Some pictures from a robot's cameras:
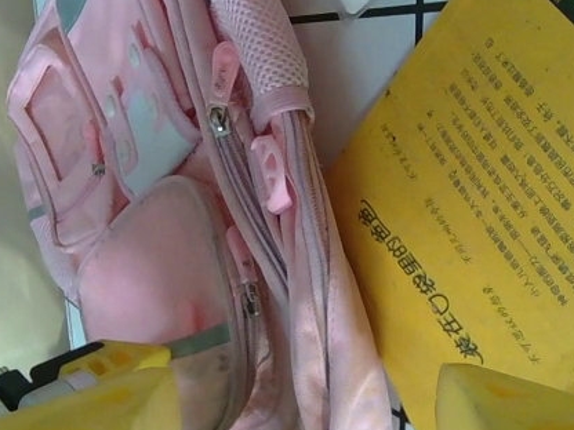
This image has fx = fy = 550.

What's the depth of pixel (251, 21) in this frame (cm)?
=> It's roughly 23.0 centimeters from the lens.
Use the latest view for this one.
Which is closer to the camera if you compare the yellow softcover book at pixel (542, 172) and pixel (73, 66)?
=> Closer: the yellow softcover book at pixel (542, 172)
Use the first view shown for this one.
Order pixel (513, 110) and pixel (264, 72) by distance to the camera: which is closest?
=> Pixel (513, 110), by the look of it.
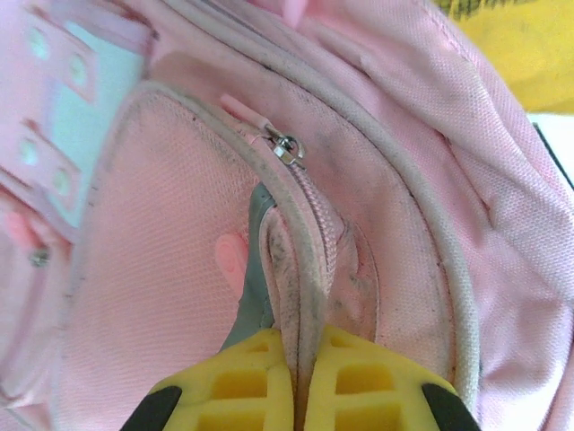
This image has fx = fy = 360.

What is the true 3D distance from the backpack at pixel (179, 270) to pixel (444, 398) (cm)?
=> Estimated: 10.6 centimeters.
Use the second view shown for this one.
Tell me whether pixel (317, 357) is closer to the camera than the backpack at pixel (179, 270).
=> Yes.
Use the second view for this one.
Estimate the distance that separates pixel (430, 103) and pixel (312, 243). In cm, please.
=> About 6.0 centimeters, straight-line.
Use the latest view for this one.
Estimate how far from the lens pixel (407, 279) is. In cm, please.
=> Close to 9.9 centimeters.
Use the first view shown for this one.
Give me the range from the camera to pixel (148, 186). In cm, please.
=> Estimated at 33.0 centimeters.
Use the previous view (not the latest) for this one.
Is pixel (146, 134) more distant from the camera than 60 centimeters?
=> No.
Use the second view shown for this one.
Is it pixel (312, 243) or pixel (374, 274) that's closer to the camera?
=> Closer: pixel (312, 243)
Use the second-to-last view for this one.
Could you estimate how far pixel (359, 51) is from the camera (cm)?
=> I'd say 25.8 centimeters.
